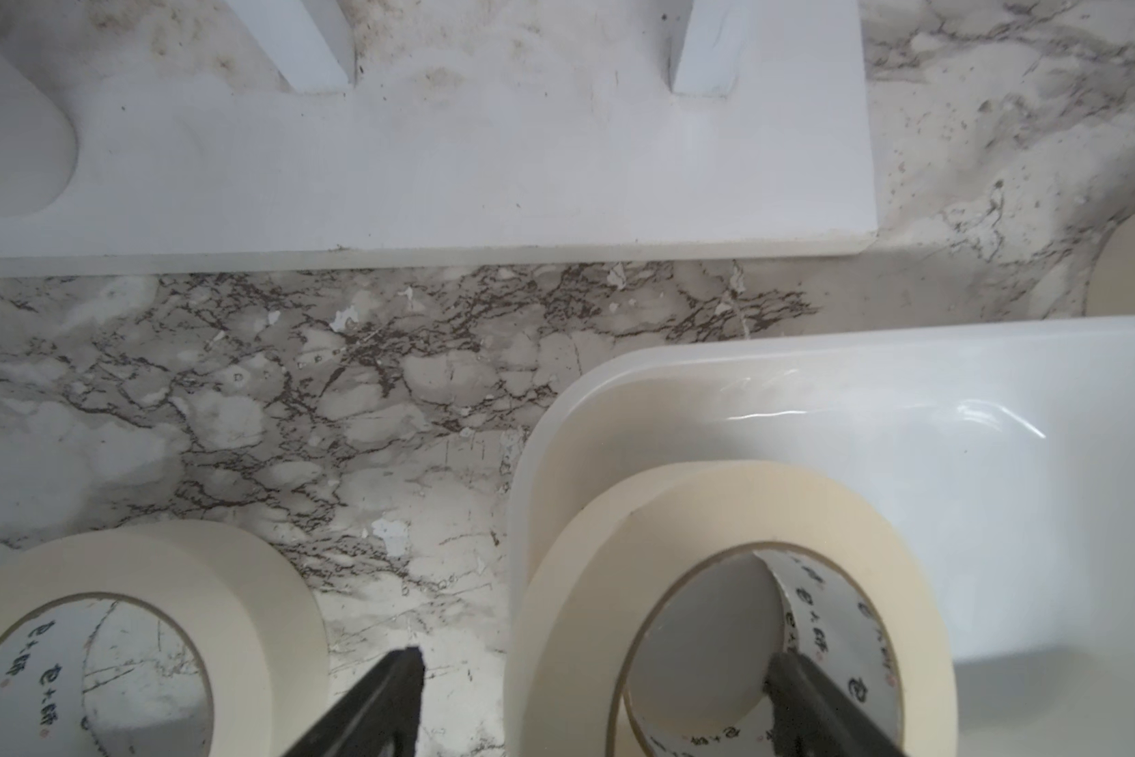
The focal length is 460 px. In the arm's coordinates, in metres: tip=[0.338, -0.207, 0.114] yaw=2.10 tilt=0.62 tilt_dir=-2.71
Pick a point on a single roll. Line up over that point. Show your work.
Single roll: at (109, 565)
Spot straight below the gripper: (577, 577)
Offset right in the image ≈ -0.161 m
Offset up in the image ≈ 0.013 m
Image right, in the arm's axes = (cos(yaw), sin(yaw)) = (cos(2.10), sin(2.10)) = (-0.505, 0.863)
Image up, in the arm's axes = (-sin(yaw), cos(yaw)) = (-0.863, -0.505)
Move = offset right × image right + offset up × image up = -0.161 × (-0.505, 0.863) + 0.013 × (-0.863, -0.505) = (0.070, -0.146) m
Goal = tip + move = (0.338, -0.207) + (0.070, -0.146) = (0.408, -0.353) m
Distance to move = √(0.070² + (-0.146)²) = 0.162 m
Lined up already (within 0.02 m)? 0.162 ≥ 0.02, so no
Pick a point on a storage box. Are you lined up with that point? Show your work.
Storage box: at (996, 494)
Spot straight below the gripper: (577, 577)
Offset right in the image ≈ 0.182 m
Offset up in the image ≈ 0.032 m
Image right, in the arm's axes = (cos(yaw), sin(yaw)) = (cos(2.10), sin(2.10)) = (-0.505, 0.863)
Image up, in the arm's axes = (-sin(yaw), cos(yaw)) = (-0.863, -0.505)
Move = offset right × image right + offset up × image up = 0.182 × (-0.505, 0.863) + 0.032 × (-0.863, -0.505) = (-0.120, 0.141) m
Goal = tip + move = (0.338, -0.207) + (-0.120, 0.141) = (0.218, -0.066) m
Distance to move = √((-0.120)² + 0.141²) = 0.185 m
Lined up (within 0.02 m)? 0.185 ≥ 0.02, so no
